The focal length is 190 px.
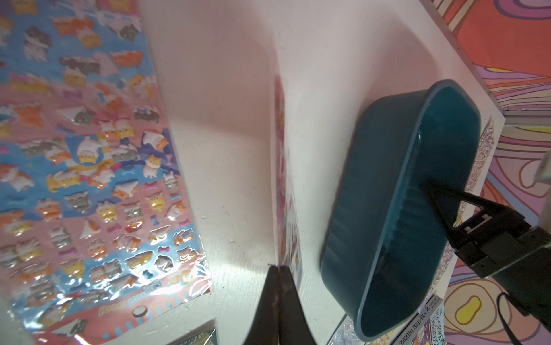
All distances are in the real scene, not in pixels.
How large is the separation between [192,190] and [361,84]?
190 millimetres

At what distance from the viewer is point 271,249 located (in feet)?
0.62

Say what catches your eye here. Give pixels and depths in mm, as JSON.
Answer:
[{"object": "box", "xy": [373, 185], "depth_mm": 178}]

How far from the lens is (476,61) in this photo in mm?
360

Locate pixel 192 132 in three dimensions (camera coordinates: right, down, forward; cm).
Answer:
(-5.7, -2.4, 13.2)

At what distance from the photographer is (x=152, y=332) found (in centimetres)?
14.7

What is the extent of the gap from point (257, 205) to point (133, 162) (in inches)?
3.70

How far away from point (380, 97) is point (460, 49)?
0.24 metres

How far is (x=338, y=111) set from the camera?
0.19 metres

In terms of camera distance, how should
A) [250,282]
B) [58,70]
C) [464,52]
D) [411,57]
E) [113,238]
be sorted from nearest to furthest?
1. [58,70]
2. [113,238]
3. [250,282]
4. [411,57]
5. [464,52]

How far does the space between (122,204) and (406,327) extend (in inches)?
23.40

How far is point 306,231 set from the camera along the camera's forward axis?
0.20 meters

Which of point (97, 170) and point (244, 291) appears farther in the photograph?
point (244, 291)

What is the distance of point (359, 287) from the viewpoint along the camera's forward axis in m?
0.17

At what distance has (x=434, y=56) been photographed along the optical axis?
265 mm

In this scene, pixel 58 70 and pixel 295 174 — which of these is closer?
pixel 58 70

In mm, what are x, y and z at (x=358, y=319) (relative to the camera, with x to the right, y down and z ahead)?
(73, 124, 171)

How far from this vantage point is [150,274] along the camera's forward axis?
13.7cm
